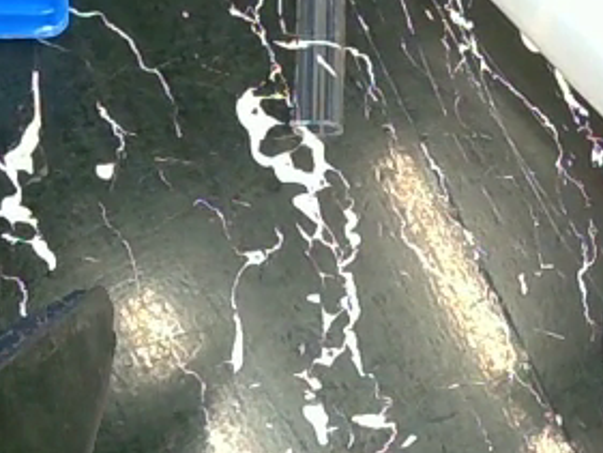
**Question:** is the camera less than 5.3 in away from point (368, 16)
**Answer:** no

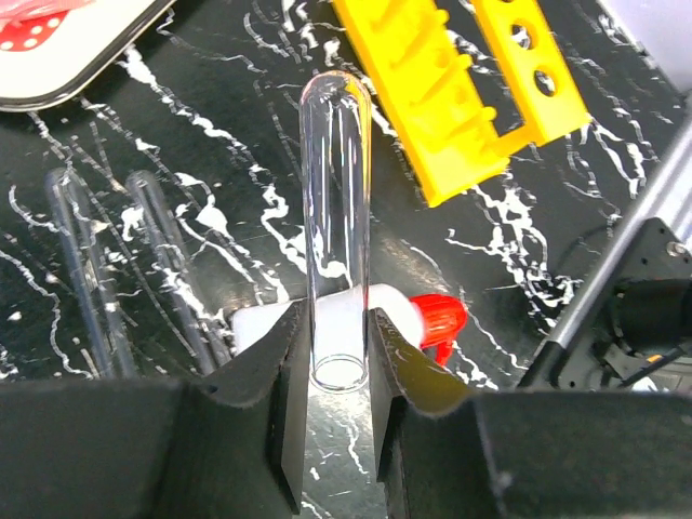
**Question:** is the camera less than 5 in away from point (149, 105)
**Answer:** no

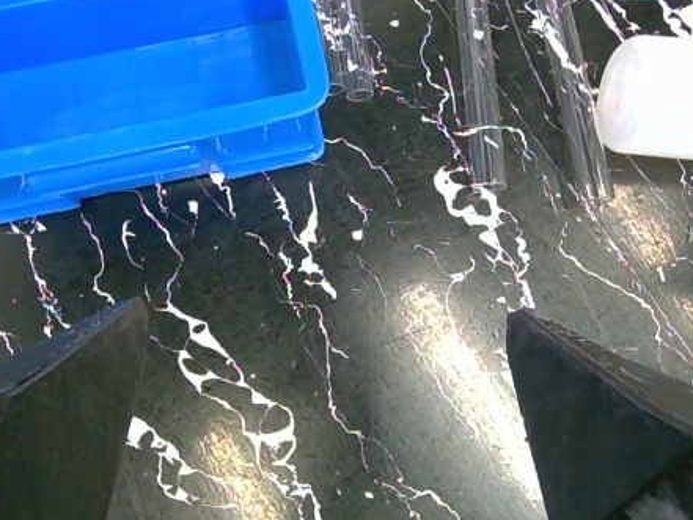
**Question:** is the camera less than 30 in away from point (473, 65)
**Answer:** yes

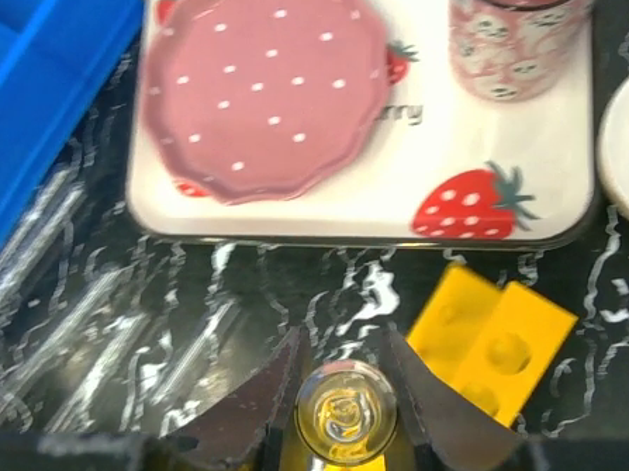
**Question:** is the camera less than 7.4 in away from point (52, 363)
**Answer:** no

